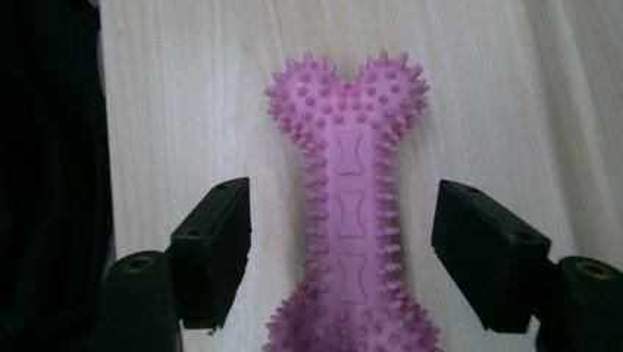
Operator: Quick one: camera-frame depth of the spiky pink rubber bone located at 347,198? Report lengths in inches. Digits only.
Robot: 4.2
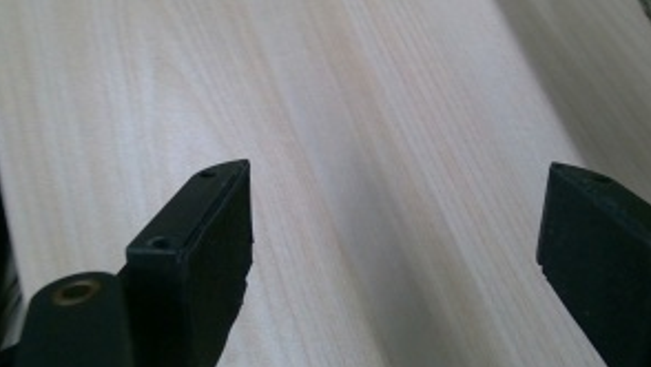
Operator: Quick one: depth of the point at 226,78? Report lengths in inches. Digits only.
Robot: 6.8
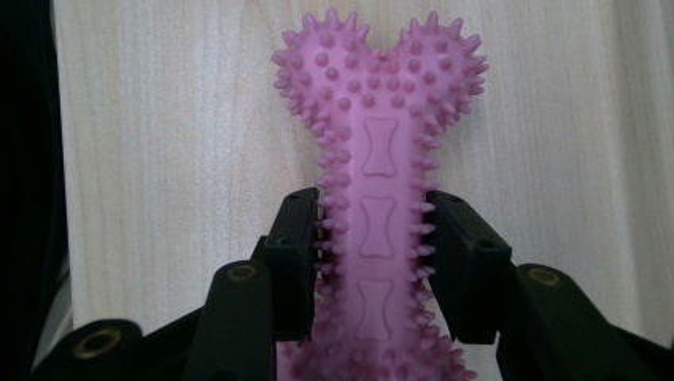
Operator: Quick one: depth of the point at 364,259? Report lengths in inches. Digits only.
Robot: 2.9
